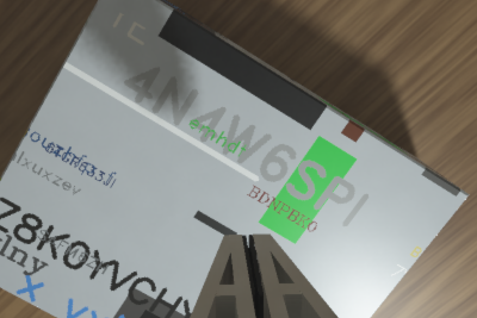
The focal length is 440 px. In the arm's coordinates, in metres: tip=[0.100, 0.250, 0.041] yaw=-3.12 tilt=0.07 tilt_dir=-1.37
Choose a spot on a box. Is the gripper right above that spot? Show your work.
Box: pixel (192, 173)
Going straight down, the gripper lands at: (238, 197)
Gap right in the image ≈ -0.017 m
Gap up in the image ≈ 0.010 m
Image right, in the arm's axes = (cos(yaw), sin(yaw)) = (cos(-3.12), sin(-3.12)) = (-1.000, -0.022)
Image up, in the arm's axes = (-sin(yaw), cos(yaw)) = (0.022, -1.000)
Move = gap right × image right + gap up × image up = -0.017 × (-1.000, -0.022) + 0.010 × (0.022, -1.000) = (0.017, -0.010) m
Goal = tip + move = (0.100, 0.250) + (0.017, -0.010) = (0.117, 0.240) m
Distance to move = √(0.017² + (-0.010)²) = 0.01972 m
Lined up (within 0.02 m)? 0.01972 < 0.02, so yes
